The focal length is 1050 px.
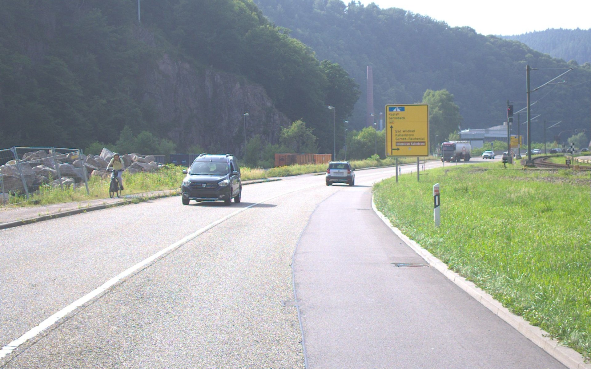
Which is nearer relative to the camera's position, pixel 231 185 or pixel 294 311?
pixel 294 311

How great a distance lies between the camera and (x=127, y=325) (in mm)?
10129

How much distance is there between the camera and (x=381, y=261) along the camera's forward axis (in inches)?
680

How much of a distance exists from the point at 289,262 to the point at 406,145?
4434cm

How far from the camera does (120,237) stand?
71.2 ft

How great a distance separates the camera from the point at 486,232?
19613 millimetres

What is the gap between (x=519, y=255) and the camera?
15116 mm

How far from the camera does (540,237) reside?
18.4m

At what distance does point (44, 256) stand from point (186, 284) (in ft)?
14.6

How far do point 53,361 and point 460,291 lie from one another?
20.4 ft

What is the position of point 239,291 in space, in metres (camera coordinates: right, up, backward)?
(-0.66, -1.35, -12.91)

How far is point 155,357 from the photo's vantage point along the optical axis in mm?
8587

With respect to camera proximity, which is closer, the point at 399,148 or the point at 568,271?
the point at 568,271

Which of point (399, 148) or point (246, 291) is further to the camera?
point (399, 148)

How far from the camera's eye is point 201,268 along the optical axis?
15619 mm

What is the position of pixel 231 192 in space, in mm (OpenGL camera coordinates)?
(-2204, -425, -37585)

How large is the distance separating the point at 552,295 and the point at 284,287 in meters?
3.95

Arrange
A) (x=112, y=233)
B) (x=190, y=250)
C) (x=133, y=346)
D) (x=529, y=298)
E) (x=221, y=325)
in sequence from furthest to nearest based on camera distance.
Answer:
(x=112, y=233) > (x=190, y=250) > (x=529, y=298) > (x=221, y=325) > (x=133, y=346)

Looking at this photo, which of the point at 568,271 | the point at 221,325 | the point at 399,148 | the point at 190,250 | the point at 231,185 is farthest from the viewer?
the point at 399,148

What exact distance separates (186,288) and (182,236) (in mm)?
8891

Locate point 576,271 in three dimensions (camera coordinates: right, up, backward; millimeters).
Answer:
(3294, -1051, -12267)

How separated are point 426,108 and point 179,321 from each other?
5078 cm

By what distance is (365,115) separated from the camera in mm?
60686
